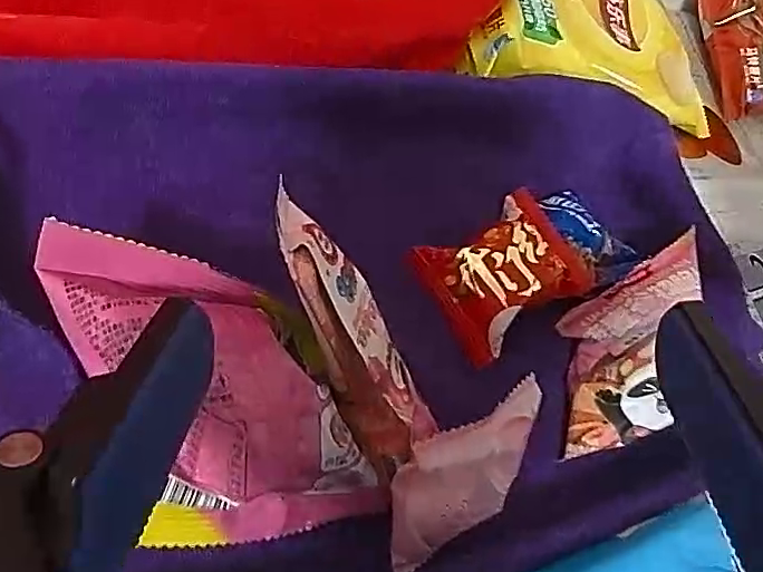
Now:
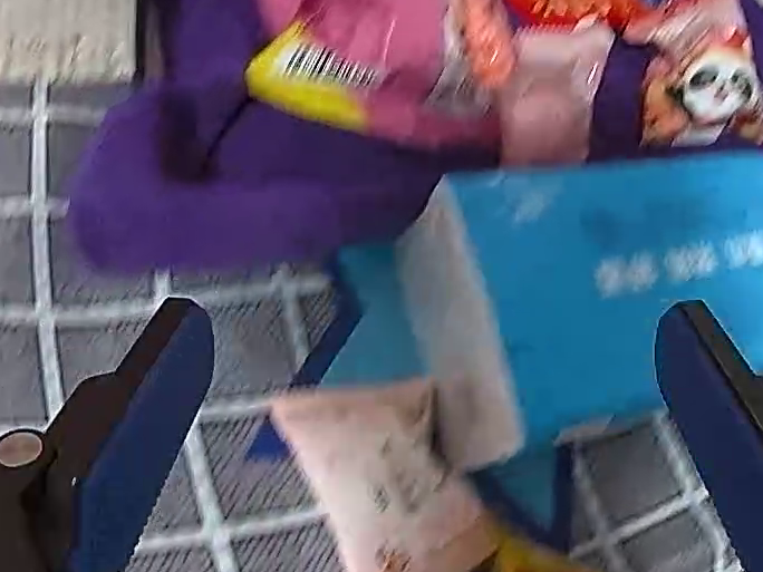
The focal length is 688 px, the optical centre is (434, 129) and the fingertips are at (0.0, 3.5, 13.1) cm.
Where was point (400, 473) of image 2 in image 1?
out of view
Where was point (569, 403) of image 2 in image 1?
out of view
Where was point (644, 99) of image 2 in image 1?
[571, 403]
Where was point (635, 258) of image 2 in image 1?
out of view
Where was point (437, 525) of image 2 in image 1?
out of view
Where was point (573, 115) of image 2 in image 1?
[487, 507]
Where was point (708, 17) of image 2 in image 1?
[661, 298]
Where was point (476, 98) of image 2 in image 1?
[364, 482]
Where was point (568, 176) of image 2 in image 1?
out of view
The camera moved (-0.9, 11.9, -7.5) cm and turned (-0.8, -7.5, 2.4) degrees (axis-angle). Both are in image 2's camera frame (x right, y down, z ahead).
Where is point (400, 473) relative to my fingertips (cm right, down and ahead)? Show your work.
In image 1: out of view, so can't triangulate
Depth by eye ≈ 18.6 cm
Right of the camera ≈ -1.0 cm
Down from the camera ≈ 10.2 cm
From the fingertips = (right, down, depth) - fingertips = (-1.0, 10.2, 18.6) - (0.0, 3.5, 13.1) = (-1.0, 6.7, 5.5) cm
If I closed now, would that point be between the fingertips? no
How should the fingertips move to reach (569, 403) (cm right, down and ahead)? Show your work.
In image 1: out of view, so can't triangulate
Depth by eye ≈ 17.8 cm
Right of the camera ≈ 3.8 cm
Down from the camera ≈ 7.6 cm
From the fingertips = (right, down, depth) - fingertips = (3.8, 7.6, 17.8) - (0.0, 3.5, 13.1) = (3.8, 4.1, 4.7) cm
If I closed now, would that point be between the fingertips? no
